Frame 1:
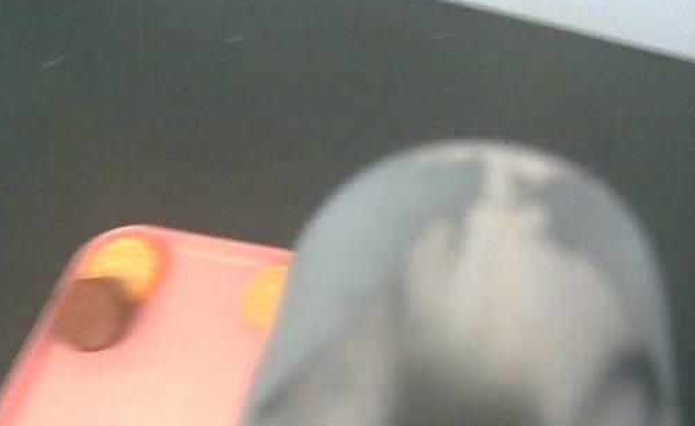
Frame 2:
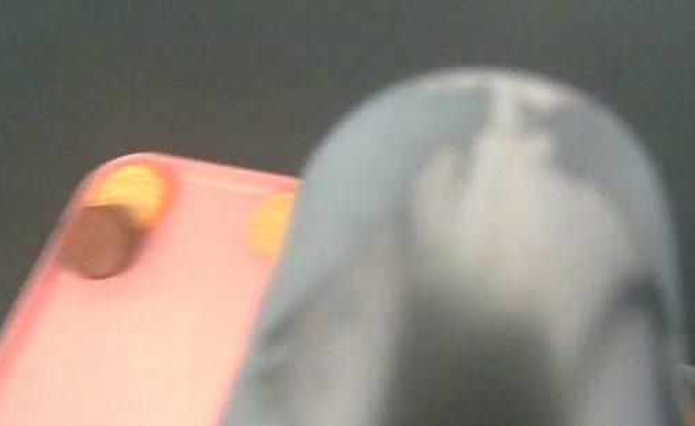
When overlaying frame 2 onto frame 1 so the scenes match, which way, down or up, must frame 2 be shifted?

down

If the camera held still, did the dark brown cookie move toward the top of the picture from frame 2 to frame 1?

no

